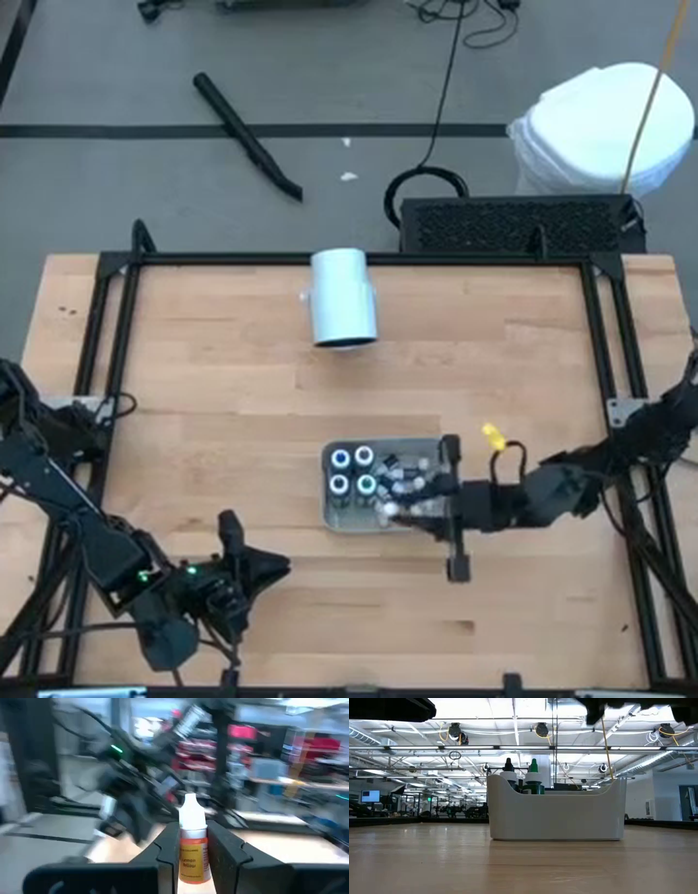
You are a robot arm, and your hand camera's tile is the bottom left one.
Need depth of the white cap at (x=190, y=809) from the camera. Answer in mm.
101 mm

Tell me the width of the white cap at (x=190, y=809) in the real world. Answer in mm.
15 mm

